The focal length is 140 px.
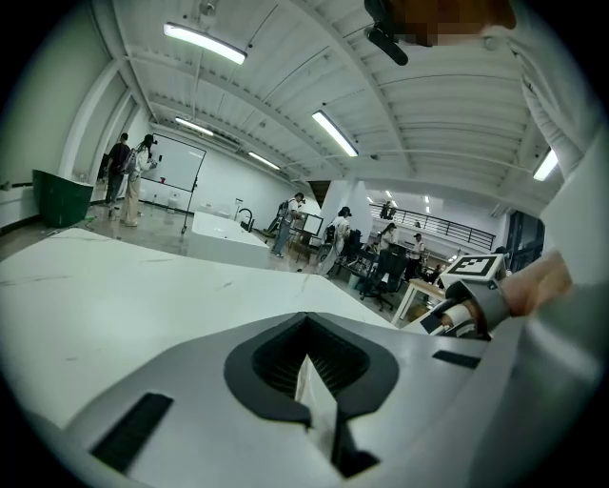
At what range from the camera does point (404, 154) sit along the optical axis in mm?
2167

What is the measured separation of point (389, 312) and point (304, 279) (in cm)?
297.3

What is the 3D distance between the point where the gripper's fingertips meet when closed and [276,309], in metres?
0.167

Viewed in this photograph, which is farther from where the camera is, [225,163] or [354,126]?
[225,163]

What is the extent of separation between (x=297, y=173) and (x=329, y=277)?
3960 mm

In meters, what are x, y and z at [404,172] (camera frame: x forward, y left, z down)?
(2.804, -2.337, -1.662)

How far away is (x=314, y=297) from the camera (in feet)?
1.129

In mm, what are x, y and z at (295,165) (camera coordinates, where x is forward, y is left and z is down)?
(4831, 372, -2829)

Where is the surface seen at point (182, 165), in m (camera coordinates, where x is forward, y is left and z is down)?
(2.262, 2.609, -1.651)

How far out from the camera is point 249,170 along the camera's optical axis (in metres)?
5.036

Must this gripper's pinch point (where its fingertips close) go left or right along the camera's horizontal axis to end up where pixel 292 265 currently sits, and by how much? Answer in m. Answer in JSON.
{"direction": "left", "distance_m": 0.323}

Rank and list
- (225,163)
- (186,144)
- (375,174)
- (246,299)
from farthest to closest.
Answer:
(225,163) > (375,174) > (186,144) > (246,299)

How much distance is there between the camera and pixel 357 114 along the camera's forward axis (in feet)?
6.273

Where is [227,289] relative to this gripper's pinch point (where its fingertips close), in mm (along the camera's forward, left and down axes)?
(137, 155, 34)

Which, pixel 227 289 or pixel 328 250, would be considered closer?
pixel 227 289

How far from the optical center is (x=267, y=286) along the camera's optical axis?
0.319m

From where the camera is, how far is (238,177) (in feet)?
16.107

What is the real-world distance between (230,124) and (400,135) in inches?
171.78

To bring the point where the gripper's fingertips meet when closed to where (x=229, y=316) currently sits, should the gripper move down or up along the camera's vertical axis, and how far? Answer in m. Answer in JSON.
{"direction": "down", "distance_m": 0.054}

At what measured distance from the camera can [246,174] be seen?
5.036m

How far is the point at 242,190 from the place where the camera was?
5100 mm

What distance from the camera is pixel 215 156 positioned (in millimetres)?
4229

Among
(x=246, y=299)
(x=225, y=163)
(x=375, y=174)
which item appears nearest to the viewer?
(x=246, y=299)

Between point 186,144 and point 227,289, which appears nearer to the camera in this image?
point 227,289

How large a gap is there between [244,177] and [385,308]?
20.013 ft

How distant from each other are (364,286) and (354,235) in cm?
197.5

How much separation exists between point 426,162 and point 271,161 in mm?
4650
